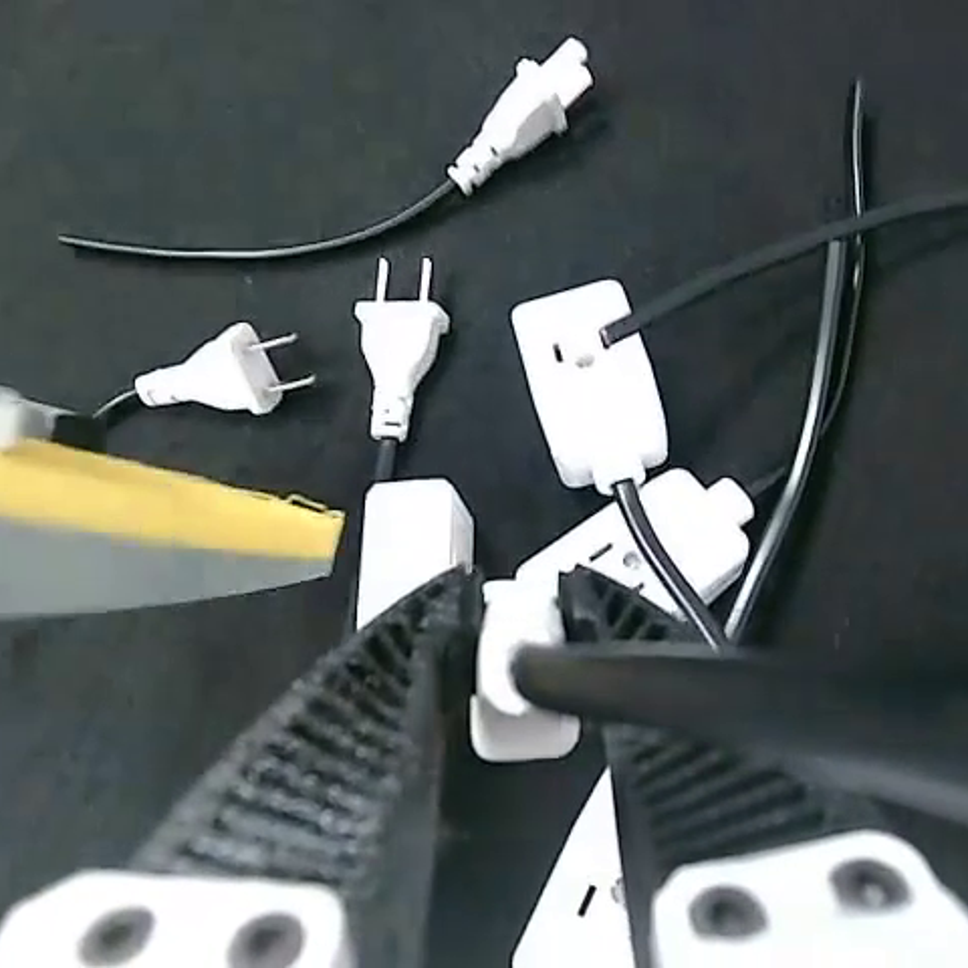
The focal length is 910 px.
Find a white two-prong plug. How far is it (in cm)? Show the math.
Location: (400, 333)
Opposite edges: (363, 353), (437, 343)
Size in the image = sqrt((437 - 363)^2 + (353 - 343)^2) = 75 px
True size: about 2.0 cm
Depth = focal length * true size / size in the image = 910 * 2.0 / 75 = 24.3 cm
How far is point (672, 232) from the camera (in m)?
0.259
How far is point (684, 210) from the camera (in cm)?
26.1
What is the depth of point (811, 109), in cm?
26.6
